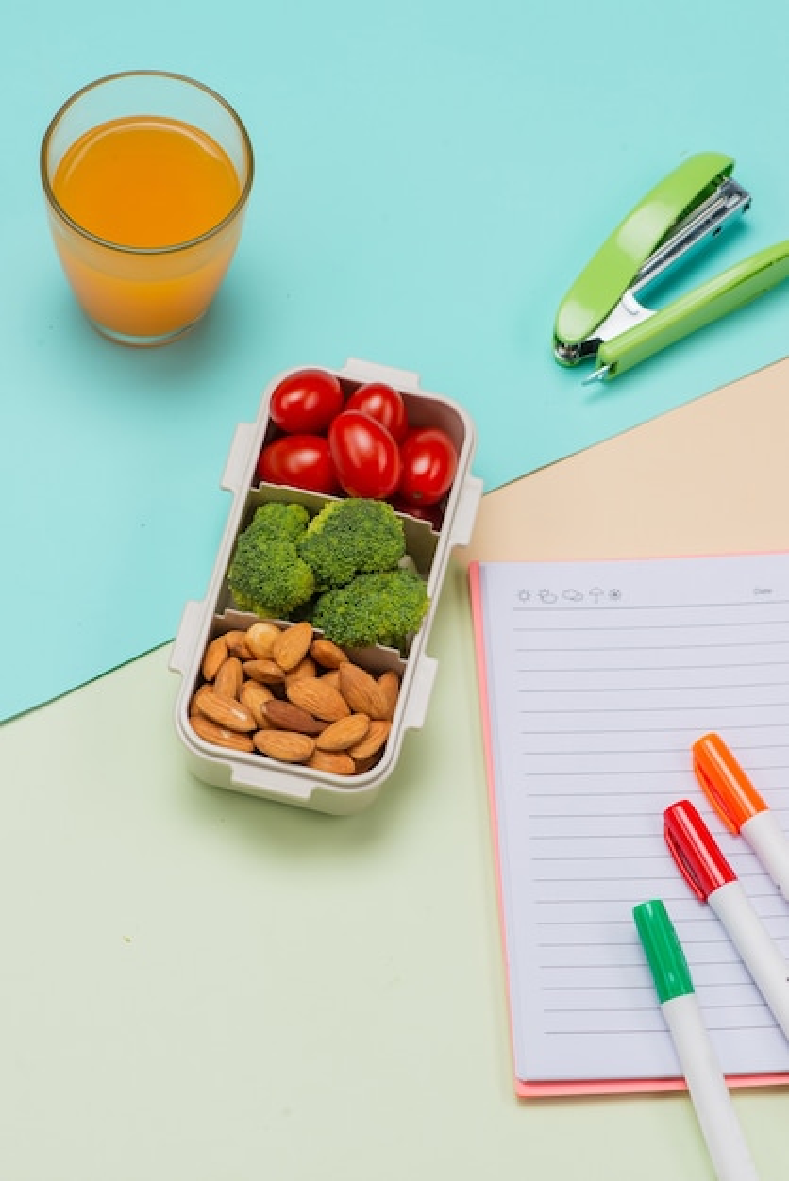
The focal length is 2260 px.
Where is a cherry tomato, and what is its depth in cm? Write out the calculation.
Pixel: (365, 455)
Edge pixels: (344, 410), (384, 499)
Apparent size = √((384 - 344)² + (499 - 410)²) = 98 px
Real size ≈ 3.7 cm
Distance from the camera = focal length · real size / apparent size = 2260 · 3.7 / 98 = 85.3 cm
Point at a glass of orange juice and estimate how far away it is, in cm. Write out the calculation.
Pixel: (146, 200)
Edge pixels: (142, 346), (148, 70)
Apparent size = √((148 - 142)² + (346 - 70)²) = 276 px
Real size ≈ 11.1 cm
Distance from the camera = focal length · real size / apparent size = 2260 · 11.1 / 276 = 90.9 cm
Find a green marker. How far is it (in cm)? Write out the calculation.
Pixel: (693, 1046)
Edge pixels: (644, 902), (738, 1178)
Apparent size = √((738 - 644)² + (1178 - 902)²) = 292 px
Real size ≈ 10.8 cm
Distance from the camera = focal length · real size / apparent size = 2260 · 10.8 / 292 = 83.6 cm
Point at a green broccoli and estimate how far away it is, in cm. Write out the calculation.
Pixel: (372, 610)
Edge pixels: (314, 623), (427, 597)
Apparent size = √((427 - 314)² + (623 - 597)²) = 116 px
Real size ≈ 4.4 cm
Distance from the camera = focal length · real size / apparent size = 2260 · 4.4 / 116 = 85.7 cm
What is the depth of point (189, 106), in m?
0.919
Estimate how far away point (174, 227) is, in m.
0.912
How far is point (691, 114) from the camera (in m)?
1.019
